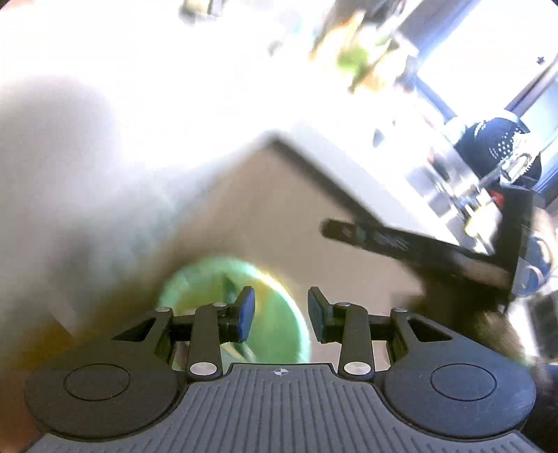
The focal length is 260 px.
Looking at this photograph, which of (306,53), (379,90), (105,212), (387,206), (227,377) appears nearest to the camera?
(227,377)

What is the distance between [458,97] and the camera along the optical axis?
0.757 meters

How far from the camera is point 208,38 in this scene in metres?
0.405

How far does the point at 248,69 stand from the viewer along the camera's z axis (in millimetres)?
383

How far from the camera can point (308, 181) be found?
416 mm

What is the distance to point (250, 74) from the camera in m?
0.372

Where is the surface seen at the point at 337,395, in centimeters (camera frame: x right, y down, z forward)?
(1.3, 3.8, 5.1)

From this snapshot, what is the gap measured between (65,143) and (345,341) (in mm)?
204

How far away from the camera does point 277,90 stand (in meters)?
0.380

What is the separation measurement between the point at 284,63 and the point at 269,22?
139 millimetres

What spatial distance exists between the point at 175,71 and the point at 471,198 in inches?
36.85

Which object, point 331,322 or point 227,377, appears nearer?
point 227,377

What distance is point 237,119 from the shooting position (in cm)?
25.9

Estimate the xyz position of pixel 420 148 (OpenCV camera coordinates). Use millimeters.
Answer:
(487, -283, 780)

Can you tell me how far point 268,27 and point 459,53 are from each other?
0.772 metres

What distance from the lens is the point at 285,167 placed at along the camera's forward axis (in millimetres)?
414

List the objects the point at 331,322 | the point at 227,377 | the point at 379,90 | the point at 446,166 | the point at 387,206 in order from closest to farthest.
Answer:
the point at 227,377 < the point at 331,322 < the point at 387,206 < the point at 379,90 < the point at 446,166

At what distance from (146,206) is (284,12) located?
1.844 feet

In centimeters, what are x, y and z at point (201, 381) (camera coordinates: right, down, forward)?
(-2.0, 3.9, 5.7)

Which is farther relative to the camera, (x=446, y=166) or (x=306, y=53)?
(x=446, y=166)

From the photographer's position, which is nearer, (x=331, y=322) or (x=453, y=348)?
(x=453, y=348)

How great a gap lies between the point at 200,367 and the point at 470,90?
118.5cm

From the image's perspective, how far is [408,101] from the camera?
0.742 meters
